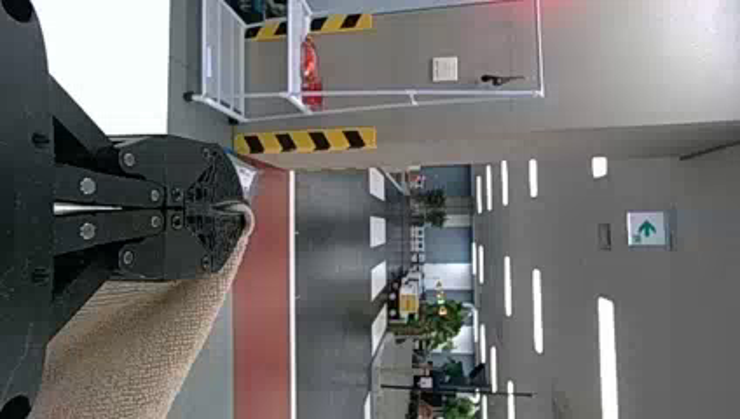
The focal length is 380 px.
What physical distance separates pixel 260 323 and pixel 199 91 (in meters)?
1.435

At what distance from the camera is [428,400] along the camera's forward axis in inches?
487.63

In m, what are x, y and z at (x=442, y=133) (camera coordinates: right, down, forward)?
(0.362, -0.373, 1.897)

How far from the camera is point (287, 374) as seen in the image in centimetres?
281.5

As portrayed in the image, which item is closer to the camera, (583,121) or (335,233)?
(583,121)

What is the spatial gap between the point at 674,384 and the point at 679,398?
3.40 inches

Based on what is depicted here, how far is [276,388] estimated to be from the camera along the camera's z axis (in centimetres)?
262.1

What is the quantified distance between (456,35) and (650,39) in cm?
88.6

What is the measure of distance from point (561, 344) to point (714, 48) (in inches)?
164.59

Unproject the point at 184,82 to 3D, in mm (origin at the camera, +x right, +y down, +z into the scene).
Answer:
(-836, -562, 1688)

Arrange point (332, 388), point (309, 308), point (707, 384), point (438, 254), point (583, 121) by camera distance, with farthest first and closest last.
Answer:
point (438, 254) > point (332, 388) > point (309, 308) > point (707, 384) > point (583, 121)

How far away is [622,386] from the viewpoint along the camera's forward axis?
10.759ft

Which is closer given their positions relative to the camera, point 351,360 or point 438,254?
point 351,360

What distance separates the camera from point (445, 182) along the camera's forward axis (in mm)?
12252

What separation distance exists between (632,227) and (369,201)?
4.395 m

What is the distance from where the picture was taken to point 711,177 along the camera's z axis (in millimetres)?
2183

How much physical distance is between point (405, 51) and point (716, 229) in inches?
80.54

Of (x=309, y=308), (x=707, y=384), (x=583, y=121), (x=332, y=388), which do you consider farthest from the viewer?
(x=332, y=388)

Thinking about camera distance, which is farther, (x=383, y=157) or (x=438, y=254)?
(x=438, y=254)

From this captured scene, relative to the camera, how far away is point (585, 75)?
1.778m

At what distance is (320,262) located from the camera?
146.14 inches

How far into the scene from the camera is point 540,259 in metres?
5.801

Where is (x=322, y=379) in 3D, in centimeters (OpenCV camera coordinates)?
(-46.9, 167.2, 366.3)
